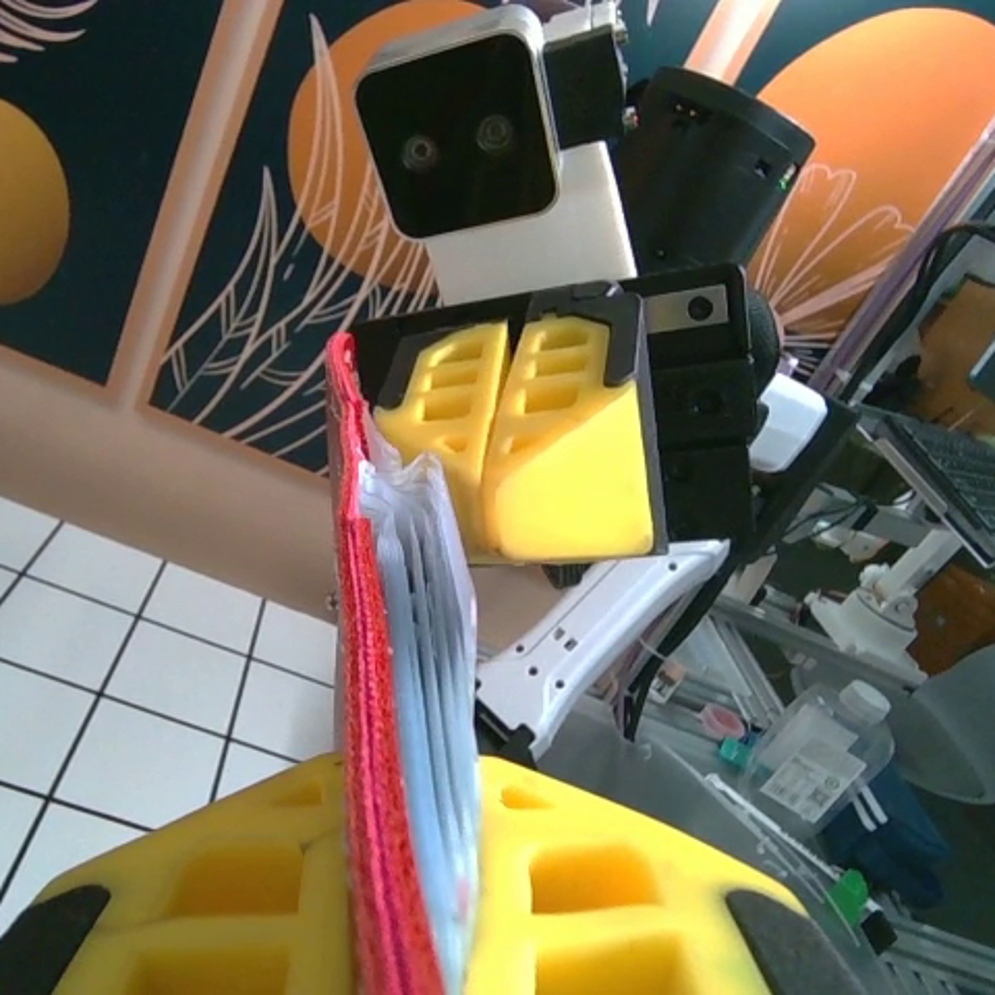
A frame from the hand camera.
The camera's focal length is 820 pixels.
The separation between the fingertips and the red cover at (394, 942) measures 1.4in.
